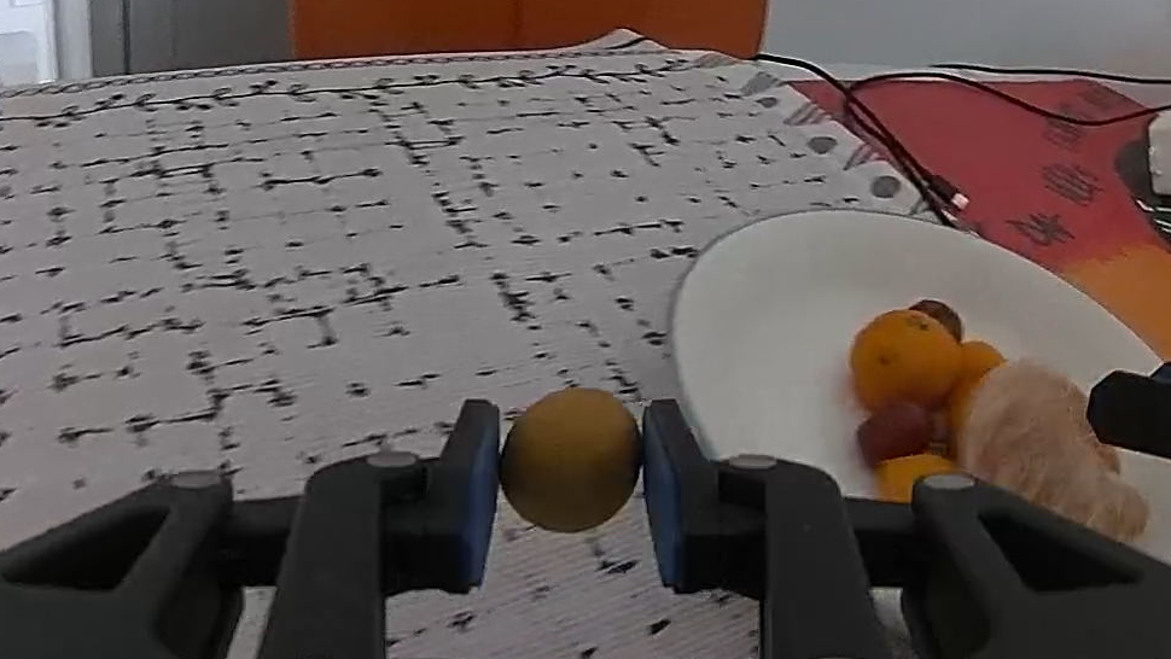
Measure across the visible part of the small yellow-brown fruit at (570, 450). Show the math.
Real size ~ 2.2 cm
Edge pixels: (570, 389), (570, 531)
Size in the image = 531 - 389 = 142 px
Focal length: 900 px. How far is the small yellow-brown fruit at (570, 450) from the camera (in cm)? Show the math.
Depth = focal length * real size / size in the image = 900 * 2.2 / 142 = 13.9 cm
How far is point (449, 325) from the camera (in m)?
0.299
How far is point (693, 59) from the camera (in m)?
0.572
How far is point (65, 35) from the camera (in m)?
1.436
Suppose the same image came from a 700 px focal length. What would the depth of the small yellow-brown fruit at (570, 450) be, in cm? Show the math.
Depth = focal length * real size / size in the image = 700 * 2.2 / 142 = 10.8 cm
